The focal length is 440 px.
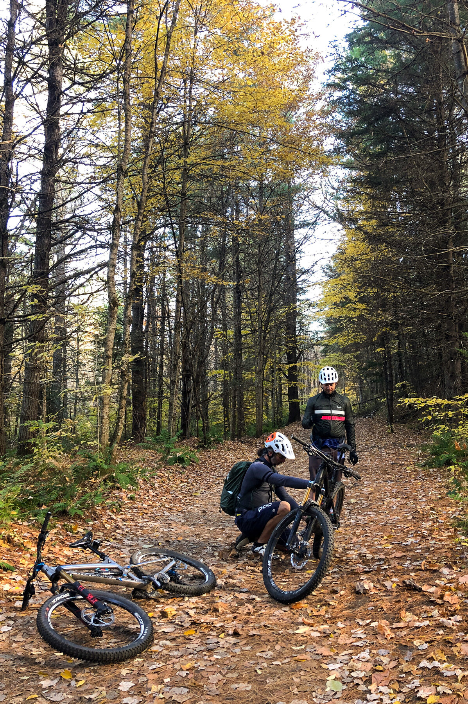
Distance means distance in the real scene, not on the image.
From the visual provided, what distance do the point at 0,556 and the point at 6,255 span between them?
20.7 feet

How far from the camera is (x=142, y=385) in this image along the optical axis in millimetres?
17203

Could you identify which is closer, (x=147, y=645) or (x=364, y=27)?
(x=147, y=645)

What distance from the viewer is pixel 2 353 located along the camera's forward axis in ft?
29.2

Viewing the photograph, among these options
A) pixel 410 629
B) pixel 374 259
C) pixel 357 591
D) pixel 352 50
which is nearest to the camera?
pixel 410 629

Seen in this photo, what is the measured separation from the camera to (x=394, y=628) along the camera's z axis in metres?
3.55

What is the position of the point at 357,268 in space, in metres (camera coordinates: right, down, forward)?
(3.85, -2.59, 13.68)

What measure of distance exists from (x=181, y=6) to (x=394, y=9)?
7.29 meters

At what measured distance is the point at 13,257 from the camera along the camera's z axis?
8.67 m

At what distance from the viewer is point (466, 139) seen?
1084 centimetres

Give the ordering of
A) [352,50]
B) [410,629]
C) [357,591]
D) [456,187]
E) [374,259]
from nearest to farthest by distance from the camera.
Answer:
1. [410,629]
2. [357,591]
3. [456,187]
4. [374,259]
5. [352,50]

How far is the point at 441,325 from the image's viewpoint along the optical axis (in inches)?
470

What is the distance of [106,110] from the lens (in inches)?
323

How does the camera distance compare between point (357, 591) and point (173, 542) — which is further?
point (173, 542)

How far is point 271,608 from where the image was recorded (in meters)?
4.30

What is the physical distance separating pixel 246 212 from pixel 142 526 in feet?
44.5

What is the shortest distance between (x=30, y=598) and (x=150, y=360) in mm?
15679

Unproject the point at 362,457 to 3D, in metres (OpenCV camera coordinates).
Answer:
(4.00, 3.29, 13.69)

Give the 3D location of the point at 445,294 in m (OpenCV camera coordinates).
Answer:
(5.35, -1.45, 11.13)

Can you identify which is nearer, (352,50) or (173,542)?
(173,542)

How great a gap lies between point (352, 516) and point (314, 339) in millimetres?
19974

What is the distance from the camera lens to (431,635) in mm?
3316

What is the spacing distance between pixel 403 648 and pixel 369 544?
102 inches
